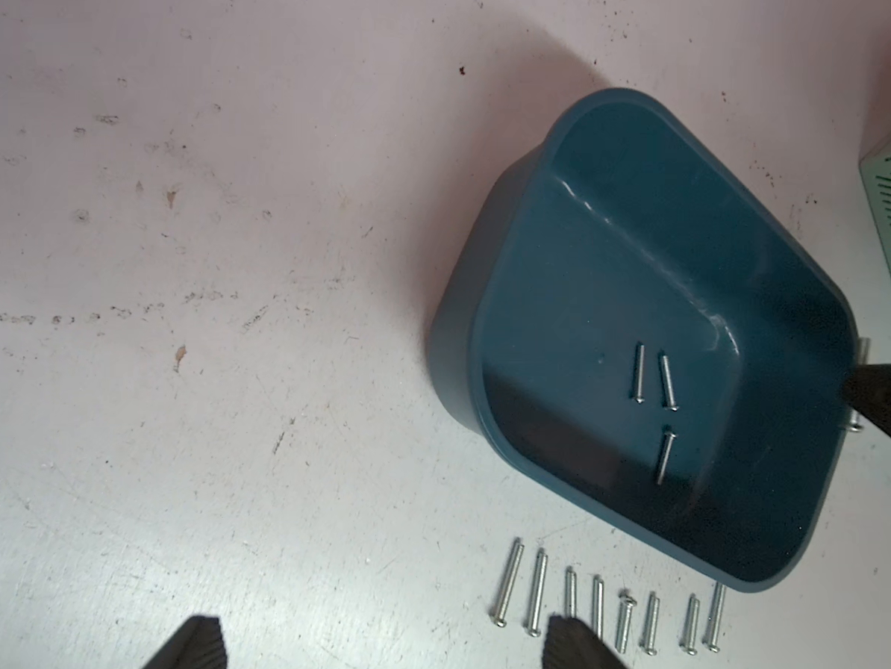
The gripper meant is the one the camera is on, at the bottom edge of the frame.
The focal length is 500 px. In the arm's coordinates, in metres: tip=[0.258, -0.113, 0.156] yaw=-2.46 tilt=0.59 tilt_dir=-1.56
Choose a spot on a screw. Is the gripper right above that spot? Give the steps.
Screw: pixel (515, 555)
Spot straight below the gripper: (258, 475)
Error right in the picture ≈ 0.142 m
Error up in the picture ≈ -0.055 m
Picture right, in the arm's axes = (cos(yaw), sin(yaw)) = (cos(-2.46), sin(-2.46)) = (-0.777, -0.630)
Picture up, in the arm's axes = (-sin(yaw), cos(yaw)) = (0.630, -0.777)
Move = error right × picture right + error up × picture up = 0.142 × (-0.777, -0.630) + (-0.055) × (0.630, -0.777) = (-0.145, -0.047) m
Target = tip + move = (0.258, -0.113) + (-0.145, -0.047) = (0.113, -0.160) m
Length of the move = √((-0.145)² + (-0.047)²) = 0.152 m
Lined up (within 0.02 m)? 0.152 ≥ 0.02, so no
